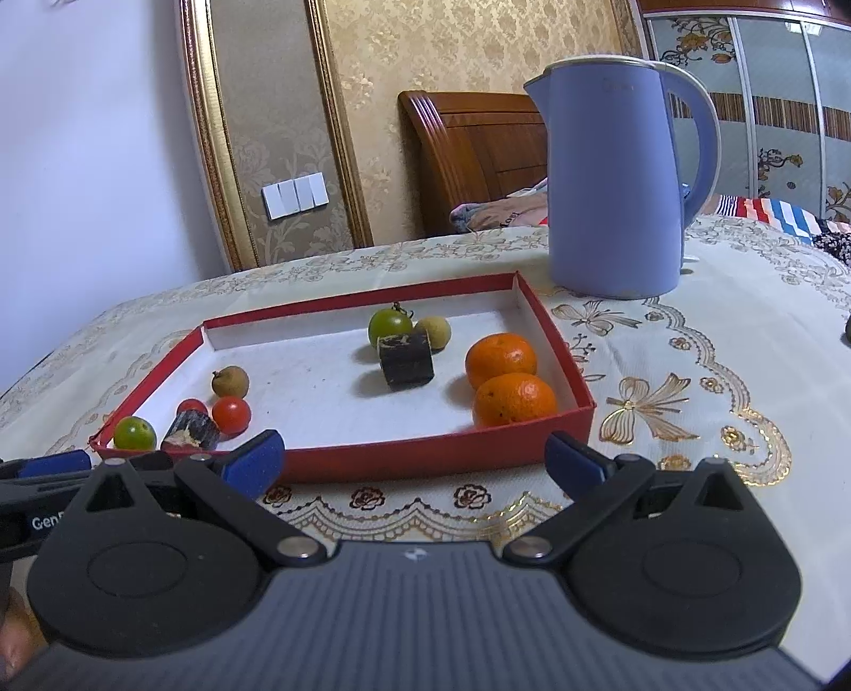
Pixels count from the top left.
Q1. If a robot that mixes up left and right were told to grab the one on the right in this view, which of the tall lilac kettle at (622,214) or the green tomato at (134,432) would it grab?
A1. The green tomato

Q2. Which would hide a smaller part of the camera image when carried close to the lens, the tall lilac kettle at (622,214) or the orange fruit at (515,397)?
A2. The orange fruit

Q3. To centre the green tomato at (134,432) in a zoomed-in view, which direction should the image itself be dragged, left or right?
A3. Right

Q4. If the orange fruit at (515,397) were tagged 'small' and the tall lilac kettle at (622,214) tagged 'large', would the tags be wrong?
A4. No

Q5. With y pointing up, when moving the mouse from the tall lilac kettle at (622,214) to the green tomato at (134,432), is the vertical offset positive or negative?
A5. Negative

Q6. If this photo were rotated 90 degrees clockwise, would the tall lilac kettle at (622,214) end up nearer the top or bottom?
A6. Bottom

